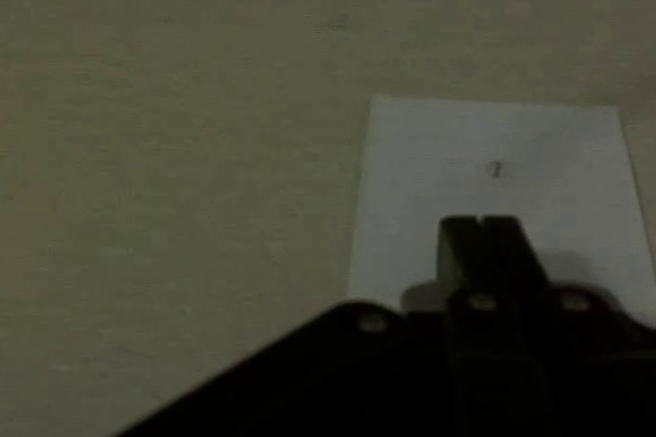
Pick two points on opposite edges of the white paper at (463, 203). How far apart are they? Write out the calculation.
Physical span ≈ 8.2 cm
Edge pixels: (357, 197), (643, 215)
Apparent span = √((643 - 357)² + (215 - 197)²) = 287 px
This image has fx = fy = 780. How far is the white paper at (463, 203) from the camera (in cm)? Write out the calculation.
Depth = focal length · physical span / apparent span = 780 · 8.2 / 287 = 22.3 cm
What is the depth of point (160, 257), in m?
0.22
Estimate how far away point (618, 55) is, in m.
0.27
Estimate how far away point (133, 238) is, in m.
0.22
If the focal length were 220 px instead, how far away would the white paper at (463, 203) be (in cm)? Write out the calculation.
Depth = focal length · physical span / apparent span = 220 · 8.2 / 287 = 6.3 cm
